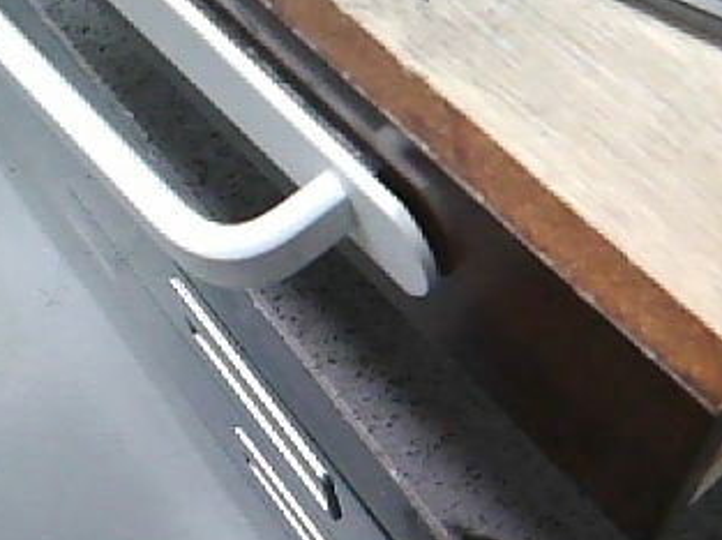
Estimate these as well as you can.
- further back: the spot at (492,361) or the spot at (543,128): the spot at (543,128)
- deeper object, the spot at (506,125) vs the spot at (593,289): the spot at (506,125)
- proximity winner the spot at (427,370) vs the spot at (690,211): the spot at (690,211)
- the spot at (280,125) depth (from camera): 21cm
- Distance (the spot at (593,289), the spot at (506,125)): 11cm
